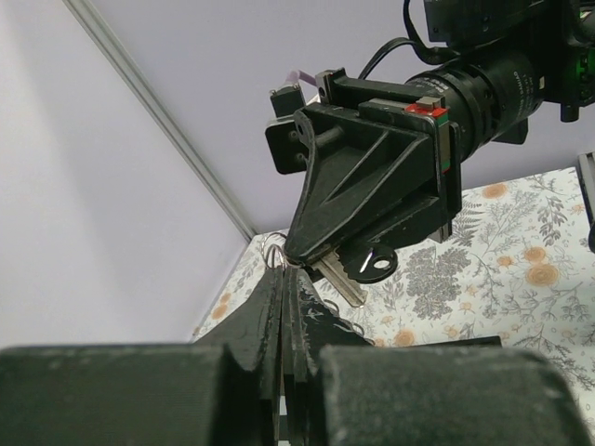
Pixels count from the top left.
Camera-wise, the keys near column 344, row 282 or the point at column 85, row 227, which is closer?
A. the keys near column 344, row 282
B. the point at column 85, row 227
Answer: A. the keys near column 344, row 282
